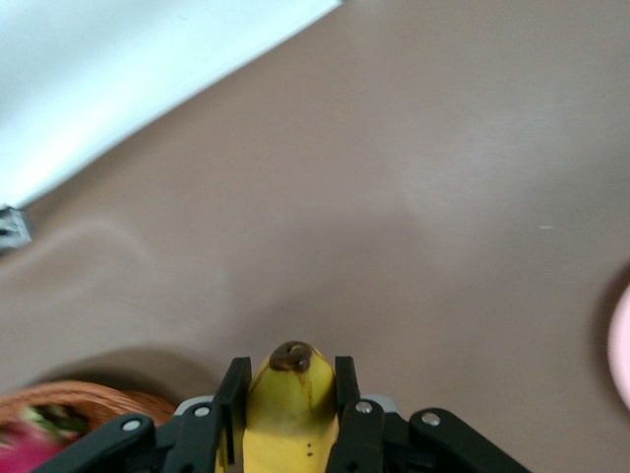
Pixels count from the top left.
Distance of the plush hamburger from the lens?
I can't answer that: there isn't a plush hamburger in the photo.

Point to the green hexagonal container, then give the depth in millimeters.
I'd need a view that shows the green hexagonal container, and this one doesn't.

Locate the banana and estimate the distance from the camera (millimeters).
(290,403), 130 millimetres

